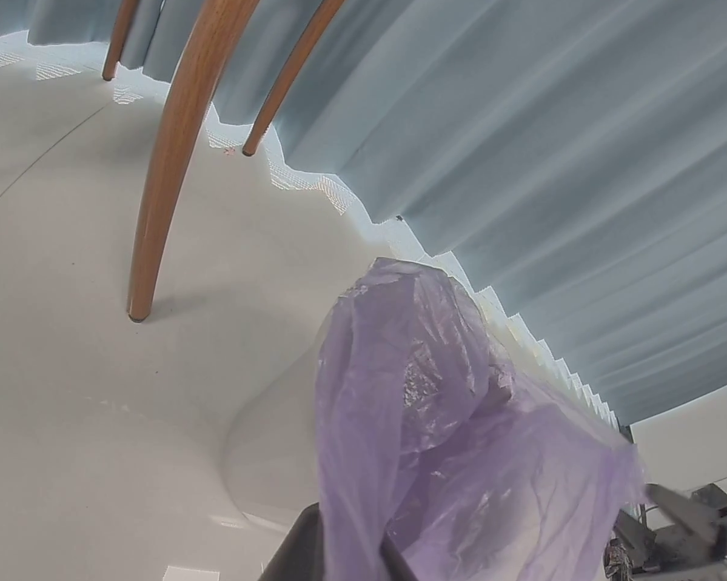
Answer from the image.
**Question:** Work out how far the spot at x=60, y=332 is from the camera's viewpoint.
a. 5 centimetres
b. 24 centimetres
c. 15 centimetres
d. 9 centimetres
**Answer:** b

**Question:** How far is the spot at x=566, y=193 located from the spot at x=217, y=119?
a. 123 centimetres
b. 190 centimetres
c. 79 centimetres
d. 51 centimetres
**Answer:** c

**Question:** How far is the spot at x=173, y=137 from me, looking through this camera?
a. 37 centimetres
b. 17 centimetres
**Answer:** b

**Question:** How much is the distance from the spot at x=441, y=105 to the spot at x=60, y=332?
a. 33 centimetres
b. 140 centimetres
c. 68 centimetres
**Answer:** c

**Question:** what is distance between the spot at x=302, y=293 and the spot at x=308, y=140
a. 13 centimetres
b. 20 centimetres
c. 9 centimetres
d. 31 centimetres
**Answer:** d

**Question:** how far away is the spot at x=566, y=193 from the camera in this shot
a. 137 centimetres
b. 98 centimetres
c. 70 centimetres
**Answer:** c

